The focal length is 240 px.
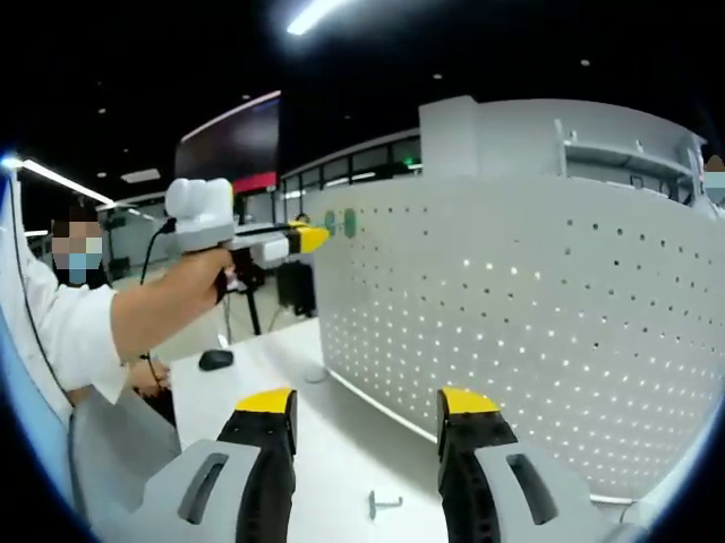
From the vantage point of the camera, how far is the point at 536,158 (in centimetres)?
186.1

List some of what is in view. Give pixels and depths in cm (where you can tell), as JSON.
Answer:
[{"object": "plate", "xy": [521, 328], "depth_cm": 19.3}, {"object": "white table", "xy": [283, 373], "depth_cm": 47.8}, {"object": "green hooks", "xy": [348, 223], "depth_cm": 34.8}, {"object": "small metal peg", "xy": [372, 505]}, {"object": "black mouse", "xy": [215, 360], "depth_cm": 46.2}]

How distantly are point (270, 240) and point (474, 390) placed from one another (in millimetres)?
290

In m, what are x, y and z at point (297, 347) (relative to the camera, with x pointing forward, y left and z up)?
(0.590, 0.180, -0.180)

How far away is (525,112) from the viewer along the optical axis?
1748mm

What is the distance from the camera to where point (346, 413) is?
37.2 centimetres

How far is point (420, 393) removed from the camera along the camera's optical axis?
307 millimetres

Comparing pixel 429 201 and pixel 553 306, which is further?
pixel 429 201

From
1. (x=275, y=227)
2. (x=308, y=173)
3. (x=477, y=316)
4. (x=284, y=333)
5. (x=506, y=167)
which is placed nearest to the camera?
(x=477, y=316)

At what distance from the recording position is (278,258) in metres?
0.278

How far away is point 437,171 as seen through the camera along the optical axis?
259.0 cm

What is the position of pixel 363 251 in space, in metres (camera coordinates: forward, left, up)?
(0.338, 0.005, 0.038)

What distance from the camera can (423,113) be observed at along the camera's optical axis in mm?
2493

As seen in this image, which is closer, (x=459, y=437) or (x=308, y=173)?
(x=459, y=437)

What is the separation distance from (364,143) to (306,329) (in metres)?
4.281

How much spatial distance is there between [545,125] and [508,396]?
291.0cm

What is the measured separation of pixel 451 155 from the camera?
2.414 metres

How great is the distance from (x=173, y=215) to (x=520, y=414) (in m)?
0.423
